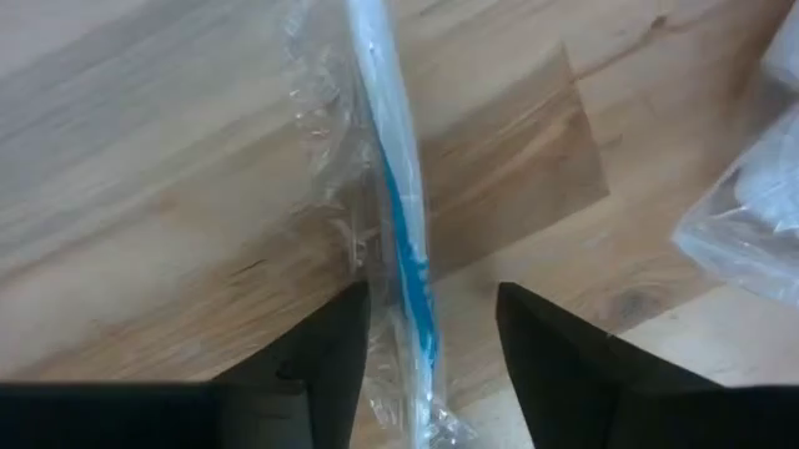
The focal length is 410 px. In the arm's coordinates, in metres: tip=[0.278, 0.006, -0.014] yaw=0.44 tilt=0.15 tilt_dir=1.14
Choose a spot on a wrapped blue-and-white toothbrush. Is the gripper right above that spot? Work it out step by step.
Wrapped blue-and-white toothbrush: pixel (398, 225)
Going straight down, the gripper lands at: (437, 294)
Gap right in the image: about -0.011 m
Gap up in the image: about 0.021 m
Image right, in the arm's axes = (cos(yaw), sin(yaw)) = (cos(0.44), sin(0.44)) = (0.905, 0.426)
Image up, in the arm's axes = (-sin(yaw), cos(yaw)) = (-0.426, 0.905)
Move = gap right * image right + gap up * image up = -0.011 * (0.905, 0.426) + 0.021 * (-0.426, 0.905) = (-0.019, 0.014) m
Goal = tip + move = (0.278, 0.006) + (-0.019, 0.014) = (0.259, 0.020) m
Distance to move = sqrt((-0.019)^2 + 0.014^2) = 0.024 m
Lined up (within 0.02 m)? 0.024 >= 0.02, so no
